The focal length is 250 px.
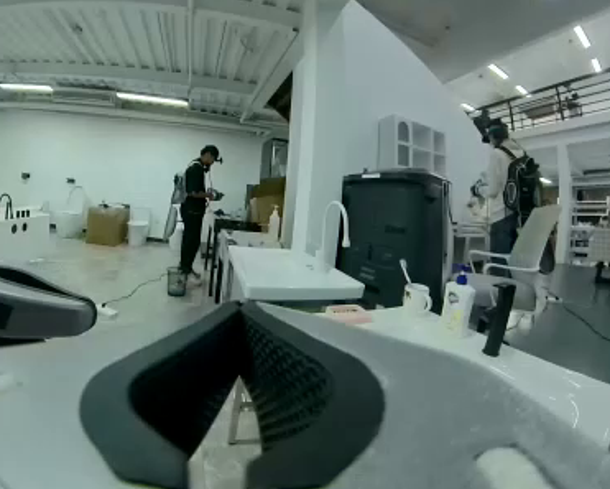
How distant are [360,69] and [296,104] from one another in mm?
958

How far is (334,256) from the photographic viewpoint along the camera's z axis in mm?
1671

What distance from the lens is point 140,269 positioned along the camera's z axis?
9.288ft

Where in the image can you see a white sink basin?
[536,369]

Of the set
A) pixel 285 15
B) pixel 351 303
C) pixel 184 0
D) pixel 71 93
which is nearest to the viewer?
pixel 351 303

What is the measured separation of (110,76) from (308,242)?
11.811 feet

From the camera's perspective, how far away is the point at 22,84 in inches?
72.42

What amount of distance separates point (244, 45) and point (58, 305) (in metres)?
3.007

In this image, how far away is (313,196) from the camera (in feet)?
5.057

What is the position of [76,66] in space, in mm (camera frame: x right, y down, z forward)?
(-3212, -2453, 1973)

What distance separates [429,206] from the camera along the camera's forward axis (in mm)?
1348

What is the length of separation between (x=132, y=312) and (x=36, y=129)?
455.3cm

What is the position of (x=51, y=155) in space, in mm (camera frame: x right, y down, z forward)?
(-4757, -1464, 2955)

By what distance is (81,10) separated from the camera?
3.541 ft

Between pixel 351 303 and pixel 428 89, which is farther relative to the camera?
pixel 428 89

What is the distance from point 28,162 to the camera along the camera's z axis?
2.749m

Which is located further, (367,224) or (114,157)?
(114,157)

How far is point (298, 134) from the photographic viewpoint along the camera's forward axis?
7.255 feet
